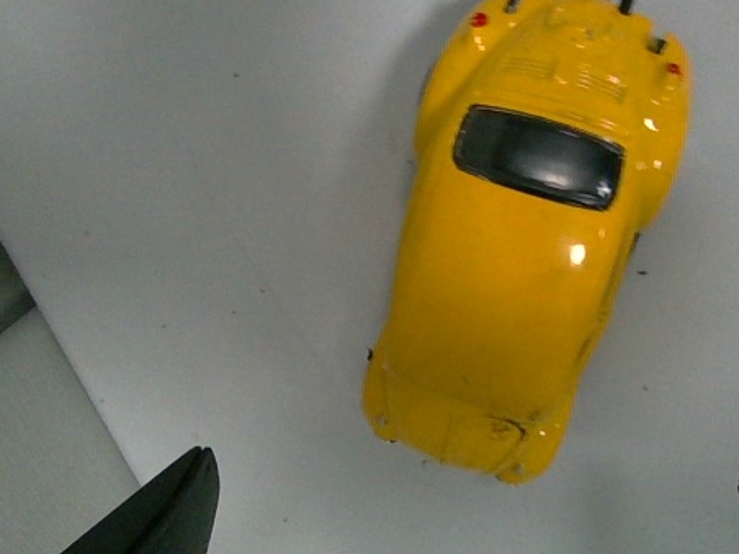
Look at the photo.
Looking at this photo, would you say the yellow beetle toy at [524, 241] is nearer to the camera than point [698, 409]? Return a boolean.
True
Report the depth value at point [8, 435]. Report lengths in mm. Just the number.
186
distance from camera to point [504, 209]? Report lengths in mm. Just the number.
103
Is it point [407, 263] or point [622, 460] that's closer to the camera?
point [407, 263]
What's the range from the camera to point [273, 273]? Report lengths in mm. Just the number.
172
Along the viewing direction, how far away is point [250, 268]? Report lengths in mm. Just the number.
173
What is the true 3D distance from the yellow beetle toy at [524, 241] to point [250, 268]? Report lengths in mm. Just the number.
90
